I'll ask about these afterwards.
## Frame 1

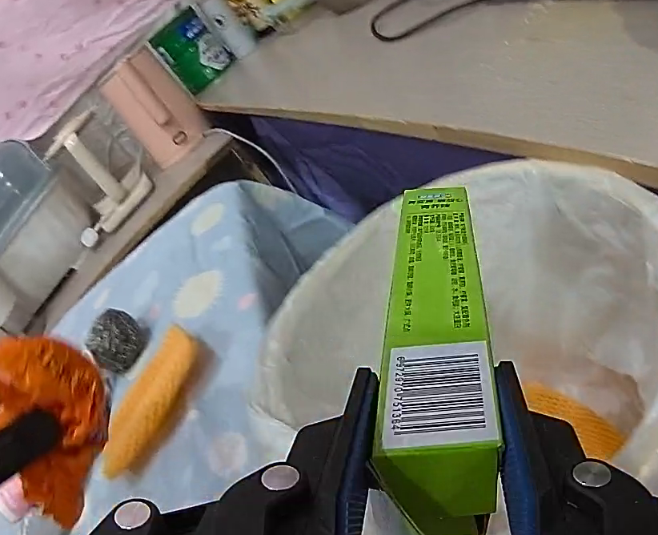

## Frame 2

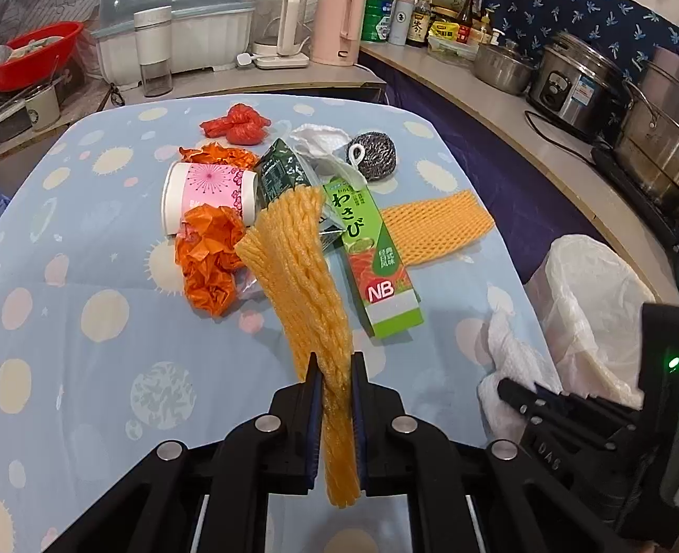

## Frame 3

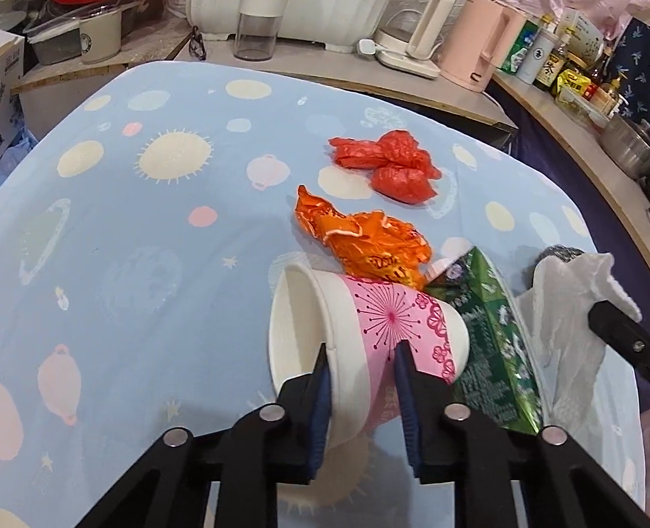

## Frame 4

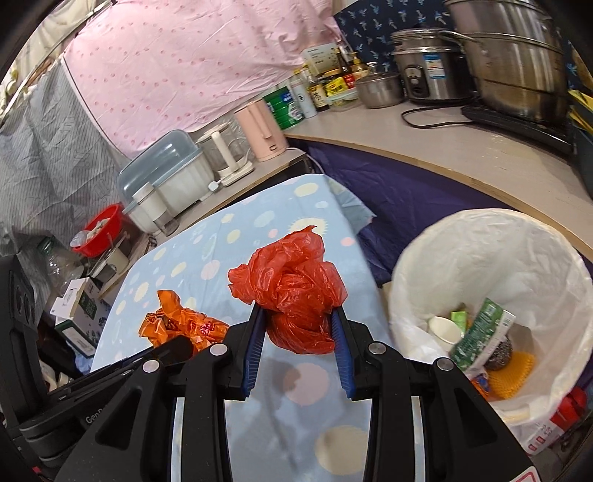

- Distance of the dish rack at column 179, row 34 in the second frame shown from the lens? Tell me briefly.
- Roughly 50.6 centimetres.
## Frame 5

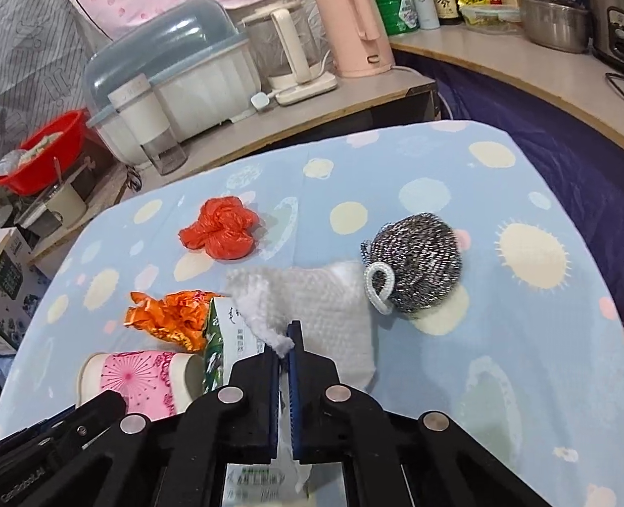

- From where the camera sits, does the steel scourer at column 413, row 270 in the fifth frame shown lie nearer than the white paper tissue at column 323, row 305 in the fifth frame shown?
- No.
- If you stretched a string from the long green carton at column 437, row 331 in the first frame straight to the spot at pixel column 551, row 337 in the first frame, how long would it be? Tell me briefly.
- Somewhere around 31.2 centimetres.
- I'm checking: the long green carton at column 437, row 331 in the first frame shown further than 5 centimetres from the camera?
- Yes.
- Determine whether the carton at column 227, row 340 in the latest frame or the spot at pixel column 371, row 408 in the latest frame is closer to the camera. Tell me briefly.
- The spot at pixel column 371, row 408 in the latest frame is the nearer one.
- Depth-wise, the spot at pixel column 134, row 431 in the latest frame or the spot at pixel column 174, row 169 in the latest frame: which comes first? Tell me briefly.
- Pretty sure it's the spot at pixel column 134, row 431 in the latest frame.
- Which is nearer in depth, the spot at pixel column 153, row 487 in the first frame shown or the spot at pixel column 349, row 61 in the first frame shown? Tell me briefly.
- The spot at pixel column 153, row 487 in the first frame shown, it seems.
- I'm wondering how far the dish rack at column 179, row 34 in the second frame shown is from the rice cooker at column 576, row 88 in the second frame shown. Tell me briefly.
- I get 95.5 centimetres.
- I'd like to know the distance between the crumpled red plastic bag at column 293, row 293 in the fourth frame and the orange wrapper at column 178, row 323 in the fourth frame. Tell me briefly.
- That's roughly 11.8 centimetres.
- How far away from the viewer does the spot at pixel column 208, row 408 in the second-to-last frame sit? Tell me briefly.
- I'd estimate 4.8 centimetres.
